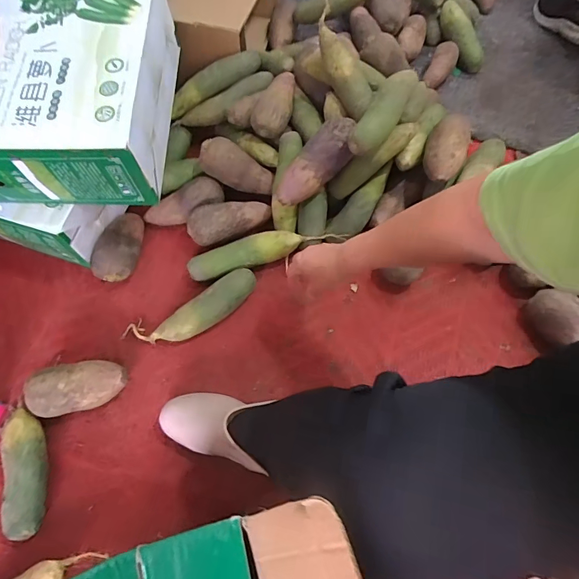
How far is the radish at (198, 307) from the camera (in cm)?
69.1
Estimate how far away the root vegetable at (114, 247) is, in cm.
73.9
